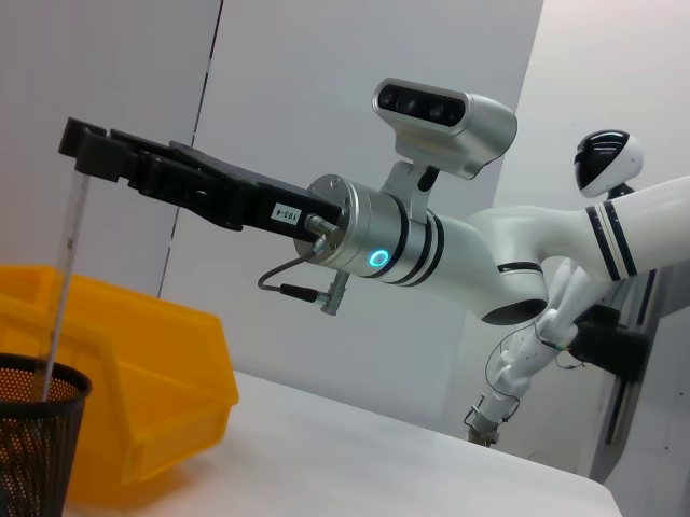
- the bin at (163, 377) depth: 54.8 cm.
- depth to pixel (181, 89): 82.0 cm.
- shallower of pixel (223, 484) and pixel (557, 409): Pixel (223, 484).
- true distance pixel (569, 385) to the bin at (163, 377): 223.3 cm.
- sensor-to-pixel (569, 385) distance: 249.9 cm.
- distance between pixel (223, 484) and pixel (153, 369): 11.1 cm.
